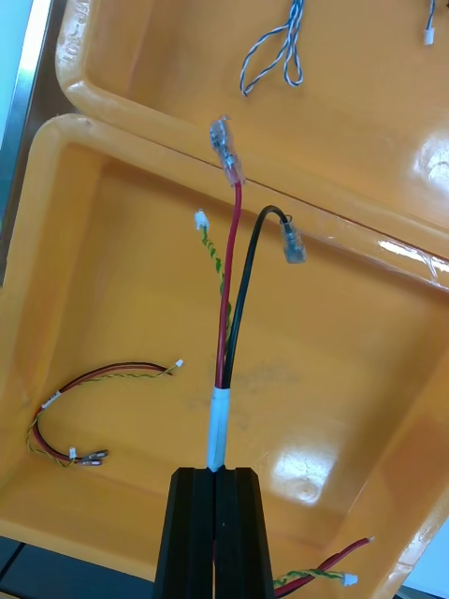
### Distance, the surface at [60, 482] to the surface at [210, 292]?
a. 21.6 centimeters
b. 14.1 centimeters
a. 21.6 centimeters

### Is the surface at [429, 488] at a shallower depth than the surface at [60, 482]?
a. Yes
b. No
a. Yes

### Please tell me the depth of the surface at [421, 161] as seen from the camera.
a. 106.6 centimeters
b. 52.4 centimeters
c. 25.8 centimeters
c. 25.8 centimeters

### Depth estimate for the surface at [375, 132], please.
a. 41.3 centimeters
b. 25.3 centimeters
c. 15.5 centimeters
b. 25.3 centimeters

### If I'm looking through this camera, how far away is the surface at [210, 292]?
a. 58.7 centimeters
b. 28.9 centimeters
b. 28.9 centimeters

### distance from camera to the surface at [322, 450]?
a. 150.0 centimeters
b. 32.7 centimeters
c. 70.0 centimeters
b. 32.7 centimeters

